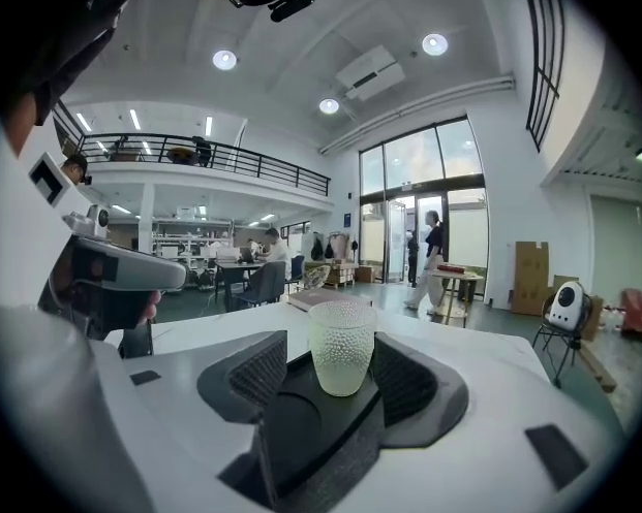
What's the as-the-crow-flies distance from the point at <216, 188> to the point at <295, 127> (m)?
Just about 3.230 m.
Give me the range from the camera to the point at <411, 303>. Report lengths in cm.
Around 236.1 cm.
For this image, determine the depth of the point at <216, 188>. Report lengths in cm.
It's roughly 311.6 cm from the lens.
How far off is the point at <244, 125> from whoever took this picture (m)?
The camera is 3.531 m from the point at <244, 125>.
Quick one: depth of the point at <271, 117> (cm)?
369.9 cm.
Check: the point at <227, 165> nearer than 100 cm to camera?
nope
